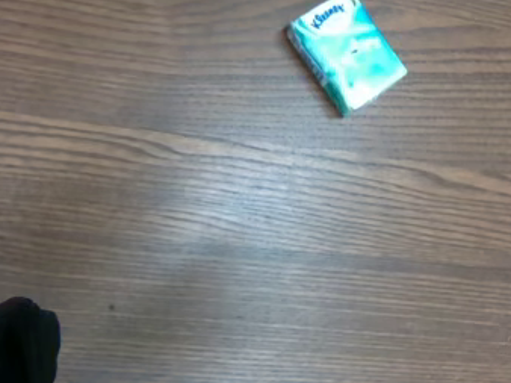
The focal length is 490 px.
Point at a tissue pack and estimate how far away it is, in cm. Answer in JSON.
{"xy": [345, 52], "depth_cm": 33.7}
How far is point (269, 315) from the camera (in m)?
0.332
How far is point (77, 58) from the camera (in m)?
0.325
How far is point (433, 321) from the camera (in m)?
0.357
